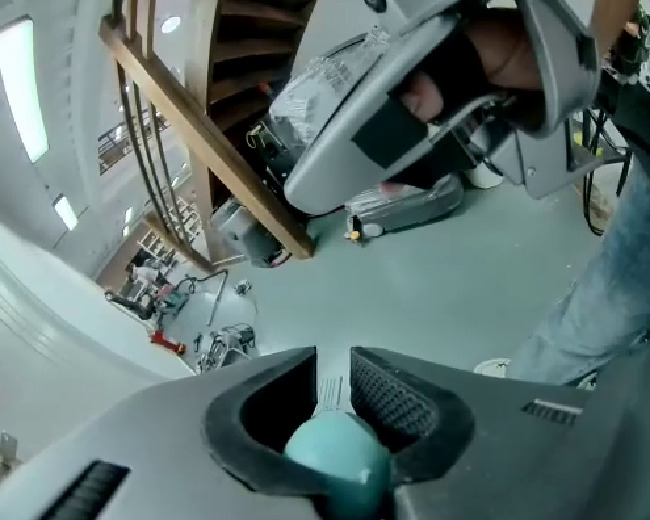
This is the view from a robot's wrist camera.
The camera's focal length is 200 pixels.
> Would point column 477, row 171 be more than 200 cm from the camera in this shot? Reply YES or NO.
NO
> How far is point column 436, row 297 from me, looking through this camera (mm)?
Close to 926 mm.
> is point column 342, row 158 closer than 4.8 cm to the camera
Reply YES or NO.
NO
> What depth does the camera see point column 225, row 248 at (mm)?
2566 mm.
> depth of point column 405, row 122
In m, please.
It's 0.064 m away.
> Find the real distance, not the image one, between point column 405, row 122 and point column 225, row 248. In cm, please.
286.5 cm or so.
